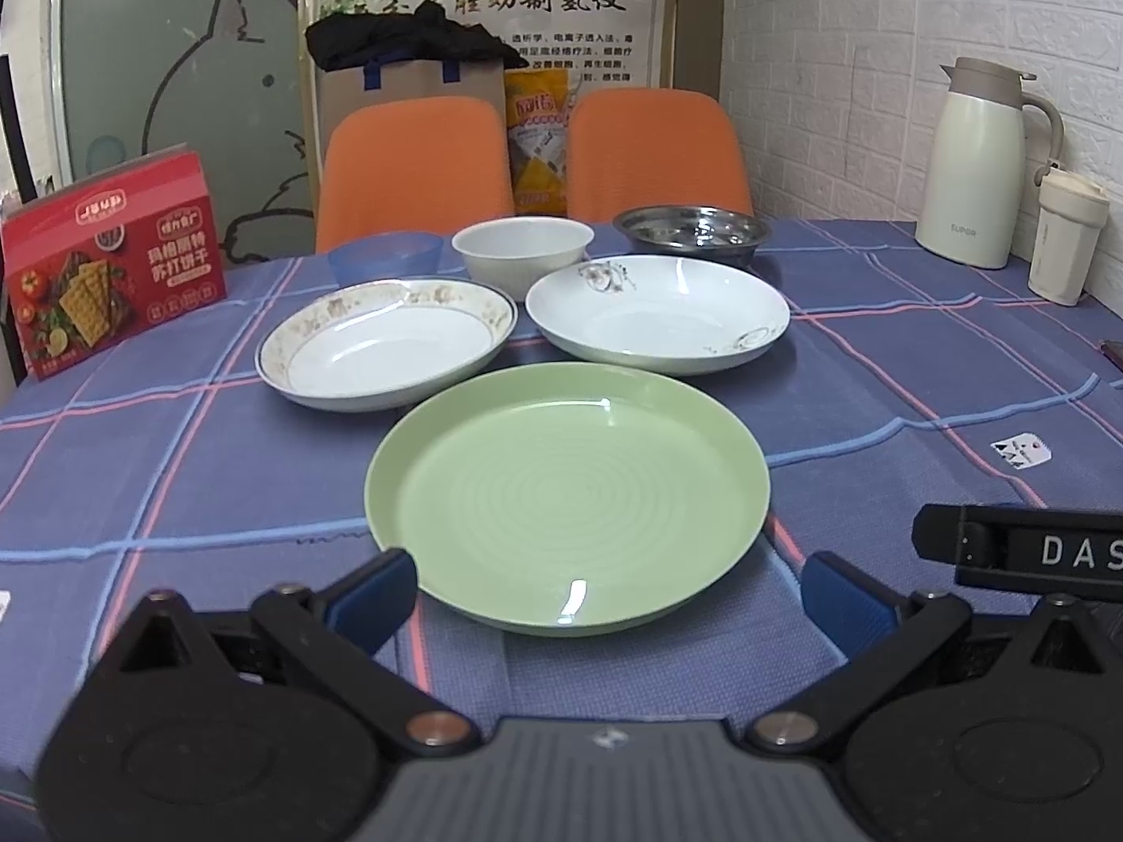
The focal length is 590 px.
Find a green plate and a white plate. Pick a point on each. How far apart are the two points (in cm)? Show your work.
Green plate: pixel (550, 498), depth ≈ 26.6 cm
White plate: pixel (665, 314), depth ≈ 42.9 cm
Difference in the image plane ≈ 12.8 cm
Depth difference = 42.9 - 26.6 = 16.3 cm
Straight-line distance = √(difference in the image plane² + depth difference²) = √(12.8² + 16.3²) = 20.7 cm
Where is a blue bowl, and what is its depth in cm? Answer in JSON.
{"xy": [408, 261], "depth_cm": 42.8}
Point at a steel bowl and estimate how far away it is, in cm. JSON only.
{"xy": [705, 228], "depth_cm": 53.9}
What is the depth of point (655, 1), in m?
1.238
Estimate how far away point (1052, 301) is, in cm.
52.4
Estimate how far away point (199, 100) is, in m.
1.093
